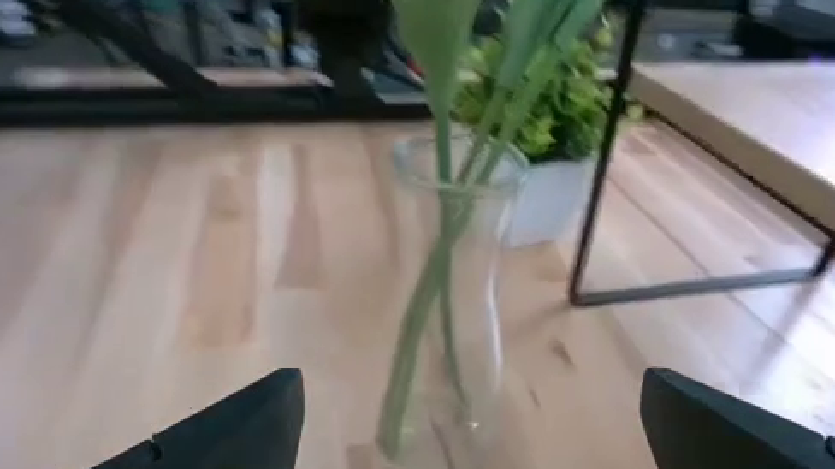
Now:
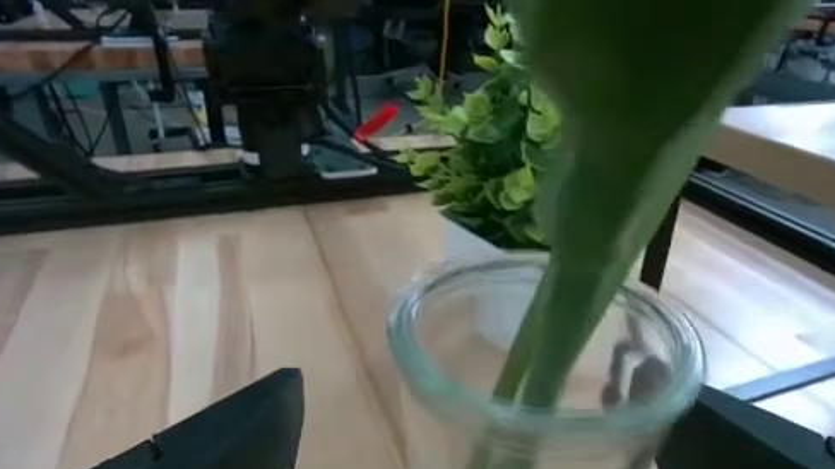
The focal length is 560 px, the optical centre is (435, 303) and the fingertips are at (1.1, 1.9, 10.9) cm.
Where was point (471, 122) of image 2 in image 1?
[487, 63]
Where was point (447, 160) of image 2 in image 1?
[470, 89]
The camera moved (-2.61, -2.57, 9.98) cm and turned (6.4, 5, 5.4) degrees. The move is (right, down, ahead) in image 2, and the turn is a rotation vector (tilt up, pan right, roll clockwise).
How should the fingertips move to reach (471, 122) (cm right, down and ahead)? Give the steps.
In image 1: (487, 63)
Lens distortion: small
Without the rotation = (487, 63) rotated by (-6.4, -5, -5.4) degrees = (418, 133)
Shift in x = 418 − 471 = -53 px
Pixels from centre = 418 − 435 = -17 px
Depth = (focal length × move right − pixels from centre × move ahead) / shift = (560 × (-2.61) − (-17) × 9.98) / (-53) = (-1461.6 − (-169.66)) / (-53) = -1291.94 / (-53) = 24.4 cm
Right of the camera = (x − centre x) × depth / focal length = (471 − 435) × 24.4 / 560 = 1.6 cm
Down from the camera = (y − centre y) × depth / focal length = (122 − 303) × 24.4 / 560 = -7.9 cm
From the fingertips = (right, down, depth) − fingertips = (1.6, -7.9, 24.4) − (1.1, 1.9, 10.9) = (0.5, -9.8, 13.5) cm
Would closing now pinch that exact spot? no
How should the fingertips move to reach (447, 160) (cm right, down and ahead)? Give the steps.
In image 1: (470, 89)
Lens distortion: small
Without the rotation = (470, 89) rotated by (-6.4, -5, -5.4) degrees = (404, 158)
Shift in x = 404 − 447 = -43 px
Pixels from centre = 404 − 435 = -31 px
Depth = (focal length × move right − pixels from centre × move ahead) / shift = (560 × (-2.61) − (-31) × 9.98) / (-43) = (-1461.6 − (-309.38)) / (-43) = -1152.22 / (-43) = 26.8 cm
Right of the camera = (x − centre x) × depth / focal length = (447 − 435) × 26.8 / 560 = 0.6 cm
Down from the camera = (y − centre y) × depth / focal length = (160 − 303) × 26.8 / 560 = -6.8 cm
From the fingertips = (right, down, depth) − fingertips = (0.6, -6.8, 26.8) − (1.1, 1.9, 10.9) = (-0.5, -8.7, 15.9) cm
Would closing now pinch that exact spot? no
